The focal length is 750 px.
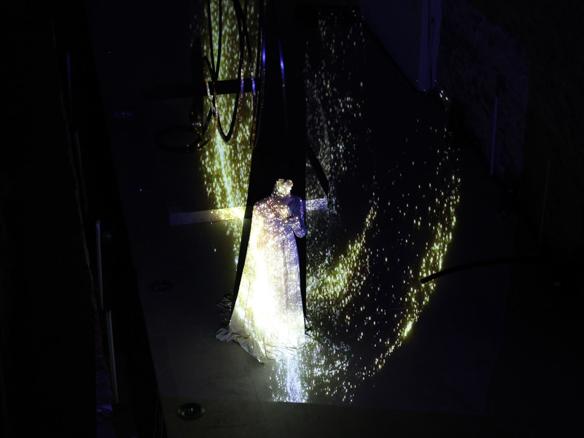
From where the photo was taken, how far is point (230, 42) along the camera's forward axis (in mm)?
10429

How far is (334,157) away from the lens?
8.04 metres

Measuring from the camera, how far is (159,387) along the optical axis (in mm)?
5096

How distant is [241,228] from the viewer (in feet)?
22.8

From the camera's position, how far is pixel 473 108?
8.22 meters

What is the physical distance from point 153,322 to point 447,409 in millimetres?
2261

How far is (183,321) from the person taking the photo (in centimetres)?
577

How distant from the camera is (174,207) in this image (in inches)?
281

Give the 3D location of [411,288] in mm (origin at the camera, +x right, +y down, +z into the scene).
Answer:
(981, 576, 6190)

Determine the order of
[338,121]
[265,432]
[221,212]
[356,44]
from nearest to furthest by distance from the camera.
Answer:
1. [265,432]
2. [221,212]
3. [338,121]
4. [356,44]

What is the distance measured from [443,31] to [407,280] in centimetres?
380

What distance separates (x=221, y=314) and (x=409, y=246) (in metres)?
1.88

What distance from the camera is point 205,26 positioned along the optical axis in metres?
11.3

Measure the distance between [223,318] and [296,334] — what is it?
62 centimetres

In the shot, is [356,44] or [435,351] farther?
[356,44]

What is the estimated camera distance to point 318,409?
5.02 m

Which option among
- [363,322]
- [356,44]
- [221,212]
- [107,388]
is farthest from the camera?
[356,44]

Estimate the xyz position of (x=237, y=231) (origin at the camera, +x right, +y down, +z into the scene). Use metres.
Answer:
(-0.50, 0.12, 6.86)

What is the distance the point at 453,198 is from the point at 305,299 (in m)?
2.43

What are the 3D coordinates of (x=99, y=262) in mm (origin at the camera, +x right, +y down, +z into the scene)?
(-1240, 278, 4812)

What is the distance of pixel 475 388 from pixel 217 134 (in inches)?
176

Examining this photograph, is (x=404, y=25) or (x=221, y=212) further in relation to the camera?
(x=404, y=25)

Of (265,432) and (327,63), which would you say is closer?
(265,432)
